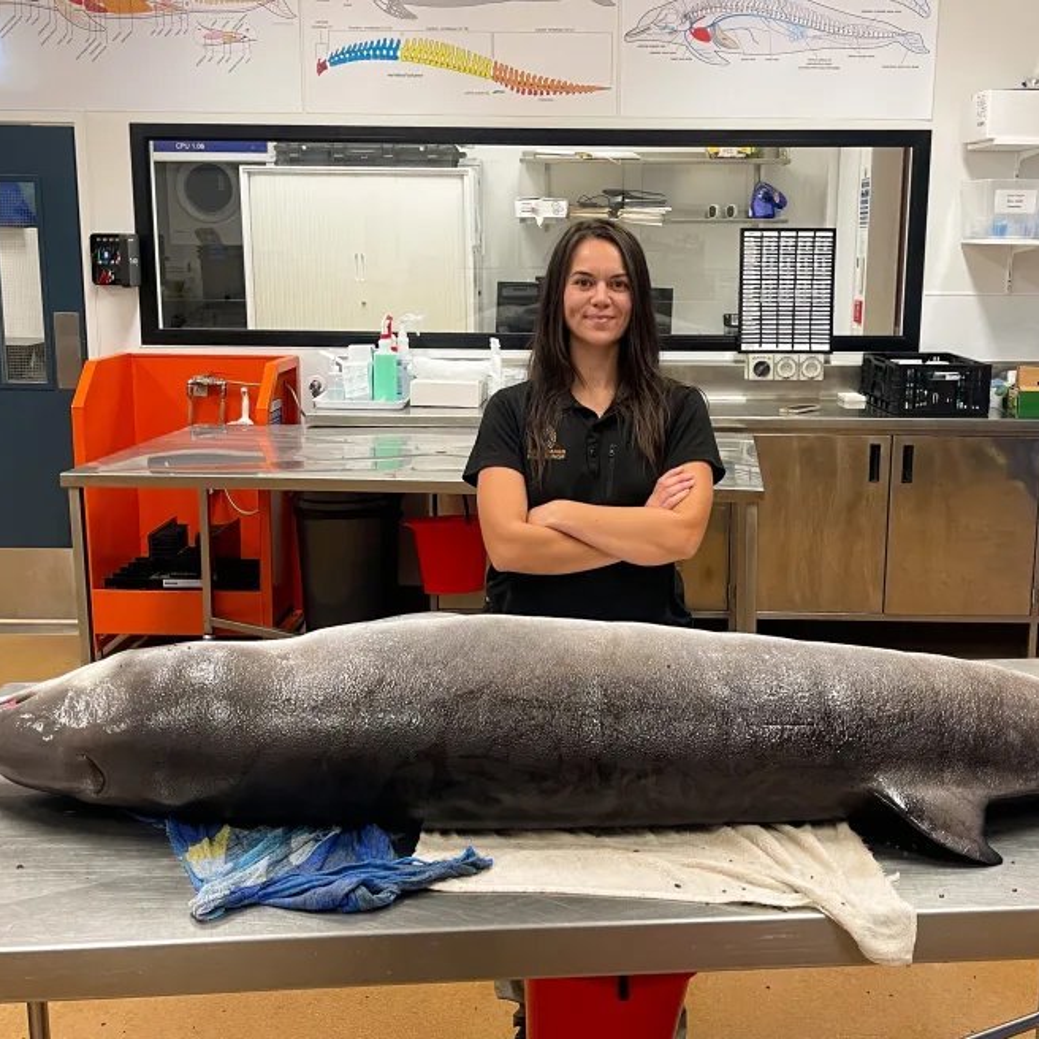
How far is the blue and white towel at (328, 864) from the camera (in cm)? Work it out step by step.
Edge pixels: (178, 860), (490, 866)
Real size ≈ 36.4 cm
Size in the image = √((490 - 178)² + (866 - 860)²) = 312 px
Focal length ≈ 1210 px
Distance = focal length × real size / size in the image = 1210 × 36.4 / 312 = 141.2 cm
